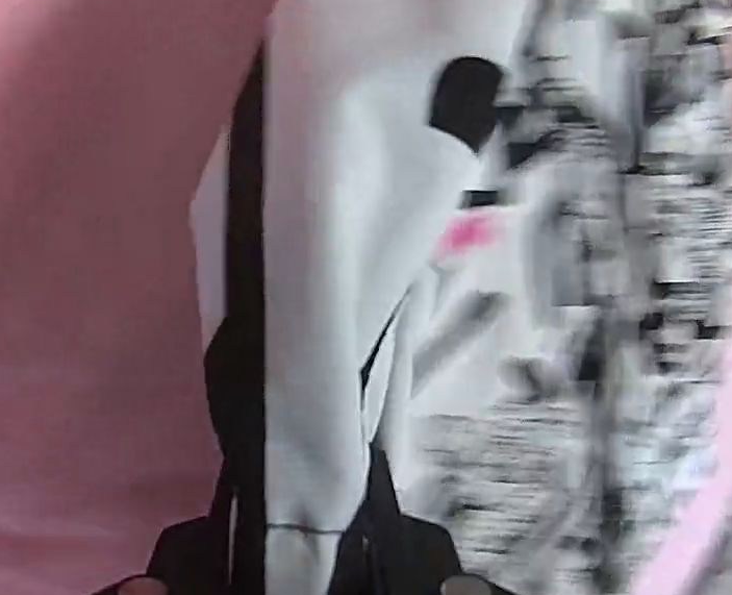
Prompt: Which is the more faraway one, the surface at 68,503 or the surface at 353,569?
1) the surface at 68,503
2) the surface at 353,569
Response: 1)

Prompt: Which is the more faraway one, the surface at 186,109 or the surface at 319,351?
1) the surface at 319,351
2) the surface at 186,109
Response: 2)

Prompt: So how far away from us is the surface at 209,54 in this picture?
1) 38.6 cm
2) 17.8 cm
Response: 2)

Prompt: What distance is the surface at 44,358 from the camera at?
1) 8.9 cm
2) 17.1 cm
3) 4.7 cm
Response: 2)

